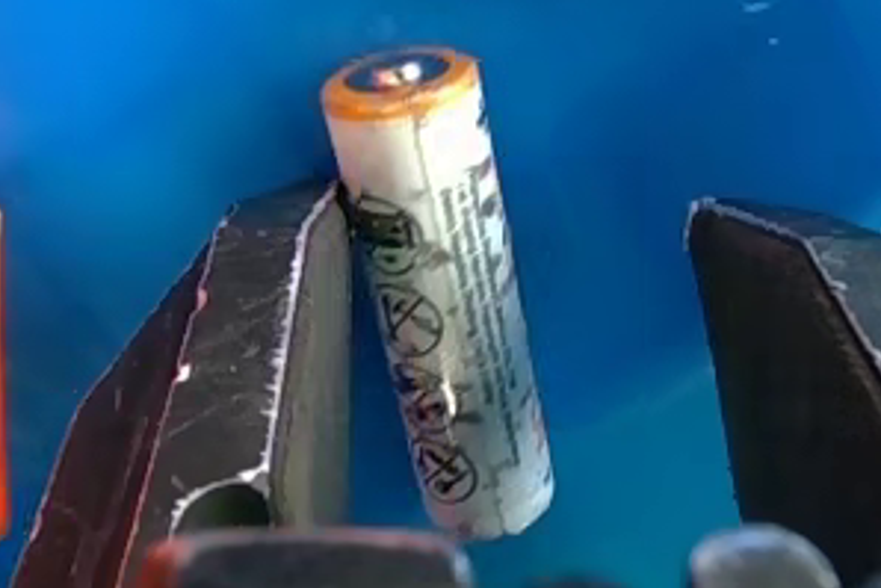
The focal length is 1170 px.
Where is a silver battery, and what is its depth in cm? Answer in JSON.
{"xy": [406, 116], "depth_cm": 10.1}
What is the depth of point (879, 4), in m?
0.122
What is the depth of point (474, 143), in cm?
10.5
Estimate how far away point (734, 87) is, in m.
0.121
